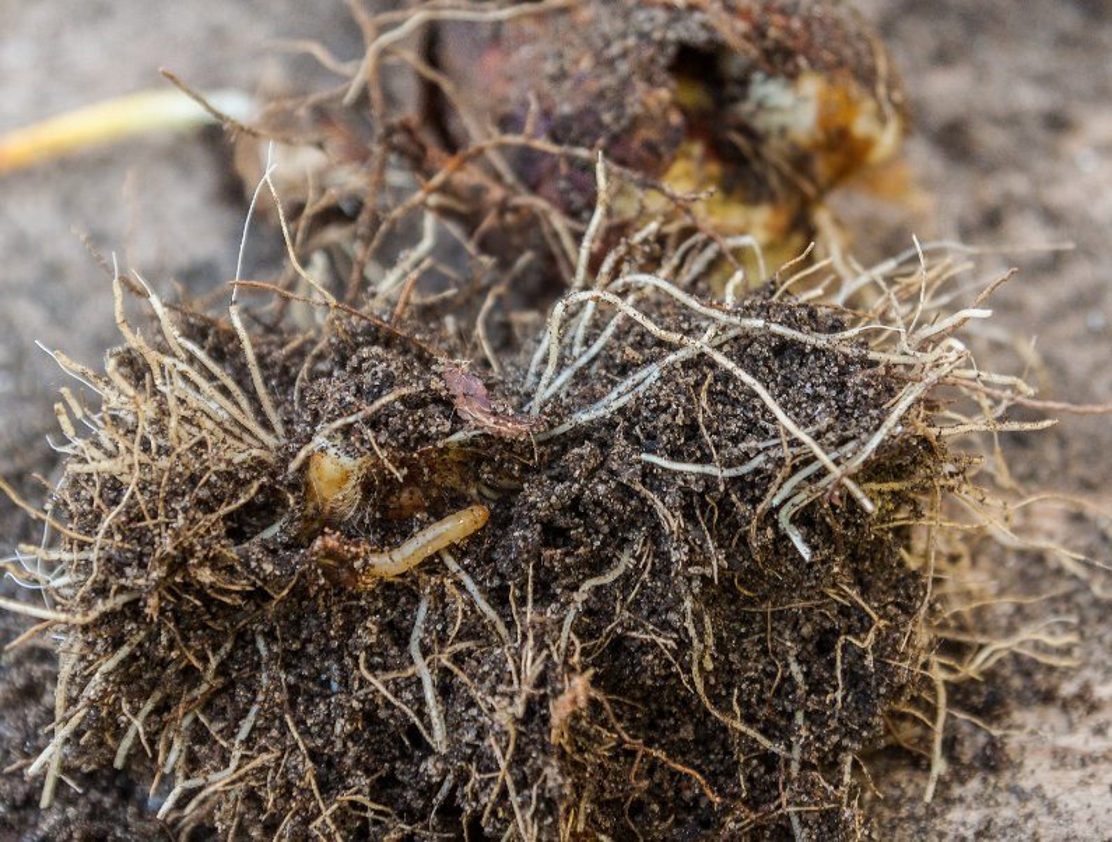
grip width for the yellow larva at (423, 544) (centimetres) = 0.3
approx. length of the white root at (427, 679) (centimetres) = 2.0
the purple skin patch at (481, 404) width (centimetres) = 0.4
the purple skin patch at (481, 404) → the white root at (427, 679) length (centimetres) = 3.5
